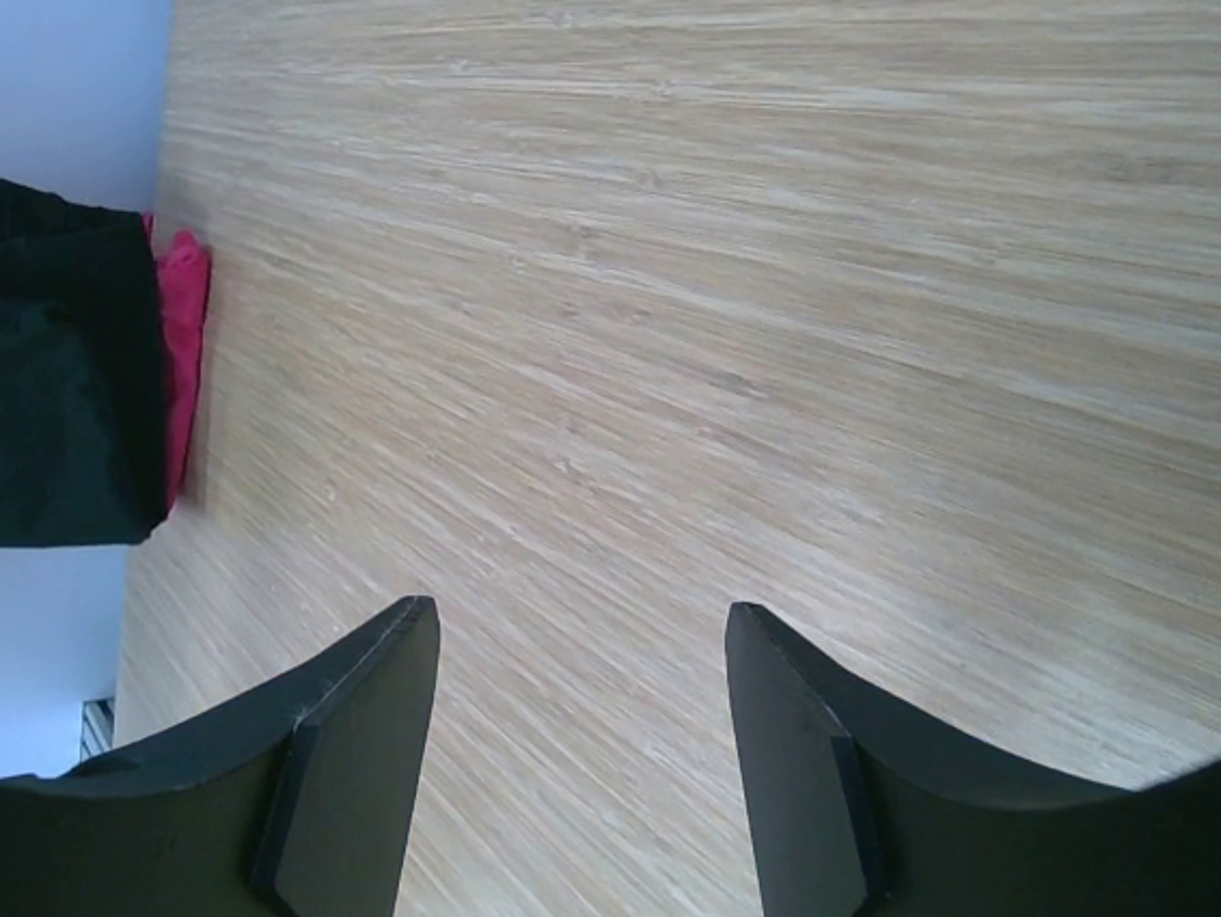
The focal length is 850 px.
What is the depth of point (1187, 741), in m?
0.183
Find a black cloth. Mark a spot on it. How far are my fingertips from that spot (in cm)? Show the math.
Where the fingertips would meet: at (576, 619), depth ~ 14.9 cm
Black cloth: at (31, 329), depth ~ 49.4 cm
Forward = object depth - fingertip depth = 49.4 - 14.9 = 34.5 cm
Right of the fingertips ~ -32.9 cm
Down from the fingertips ~ -12.9 cm
Straight-line distance = sqrt(forward**2 + right**2 + down**2) = sqrt(34.5**2 + (-32.9)**2 + (-12.9)**2) = 49.4 cm
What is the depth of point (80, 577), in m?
0.780
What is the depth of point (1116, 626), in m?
0.192
